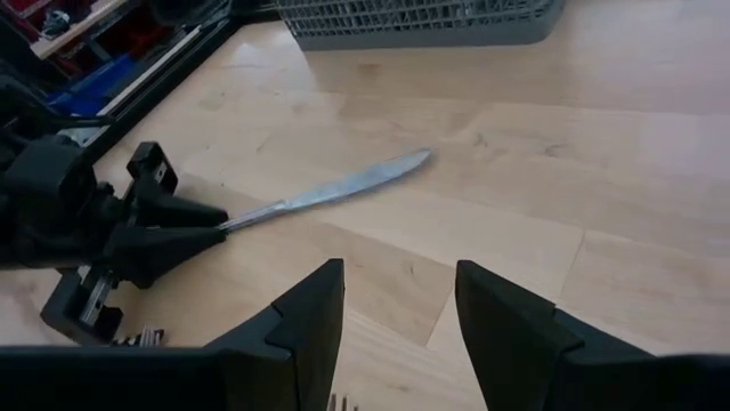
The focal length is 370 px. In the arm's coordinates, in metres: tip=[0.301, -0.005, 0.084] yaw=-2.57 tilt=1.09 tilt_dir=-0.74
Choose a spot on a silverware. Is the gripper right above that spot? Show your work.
Silverware: pixel (396, 167)
Spot straight below the gripper: (478, 357)
Offset right in the image ≈ -0.036 m
Offset up in the image ≈ 0.147 m
Image right, in the arm's axes = (cos(yaw), sin(yaw)) = (cos(-2.57), sin(-2.57)) = (-0.841, -0.541)
Image up, in the arm's axes = (-sin(yaw), cos(yaw)) = (0.541, -0.841)
Move = offset right × image right + offset up × image up = -0.036 × (-0.841, -0.541) + 0.147 × (0.541, -0.841) = (0.110, -0.104) m
Goal = tip + move = (0.301, -0.005) + (0.110, -0.104) = (0.411, -0.109) m
Distance to move = √(0.110² + (-0.104)²) = 0.151 m
Lined up (within 0.02 m)? 0.151 ≥ 0.02, so no
